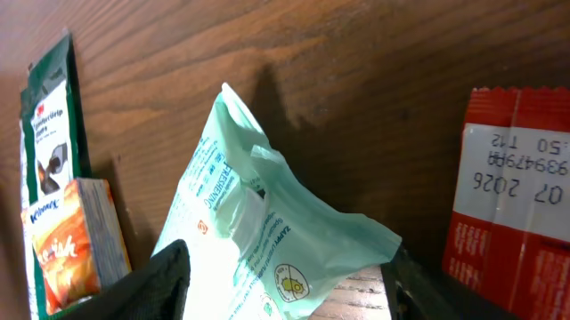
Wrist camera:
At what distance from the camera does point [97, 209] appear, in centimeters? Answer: 18.9 cm.
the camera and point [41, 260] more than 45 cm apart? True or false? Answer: False.
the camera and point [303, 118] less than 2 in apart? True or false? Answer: False.
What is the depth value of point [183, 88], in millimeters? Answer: 156 mm.
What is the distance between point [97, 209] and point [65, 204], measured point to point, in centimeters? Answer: 1.8 cm.
